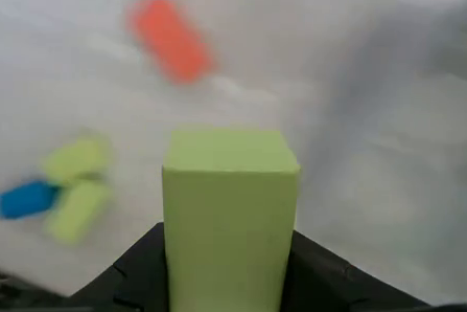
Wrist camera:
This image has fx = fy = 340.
<question>Picture this frame reflected across its horizontal center line. On which side of the blue oblong block at <25, 200>, right or left, does the green block at <232, 169> land?</question>
<answer>right</answer>
<question>Would tapping the blue oblong block at <25, 200> from the left move it closer to the middle of the image?</question>
<answer>yes</answer>
<question>Between the yellow-green block at <84, 197> and the image centre, which has the smaller pixel x-coordinate, the object or the centre?</question>
<answer>the object</answer>
<question>To put the yellow-green block at <84, 197> dead centre, is aiming the camera a bit more to the right the correct fix?</question>
<answer>no</answer>
